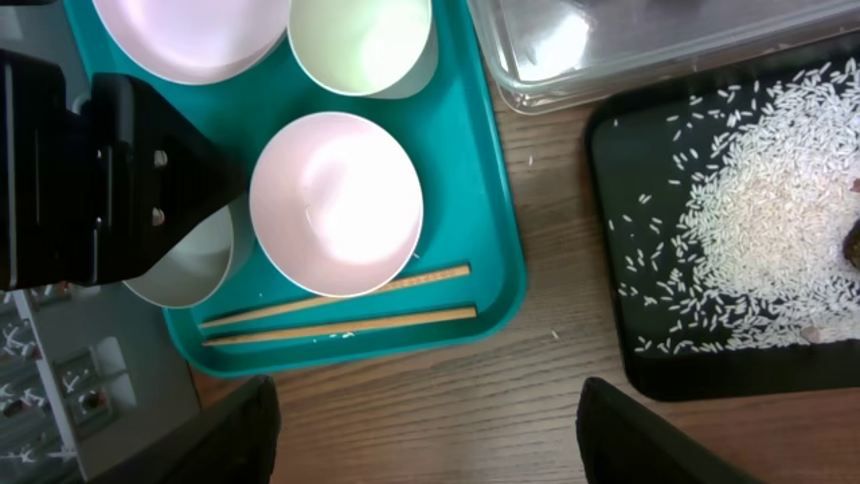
right of the claw: the pale round bowl near (336, 187)? Reply YES or NO.
=> NO.
right of the claw: the white cup near (363, 41)? Reply YES or NO.
=> NO.
Robot, how far forward along the tool axis is the pale round bowl near (336, 187) from your fingertips? Tell me briefly.
=> 23.6 cm along the approach axis.
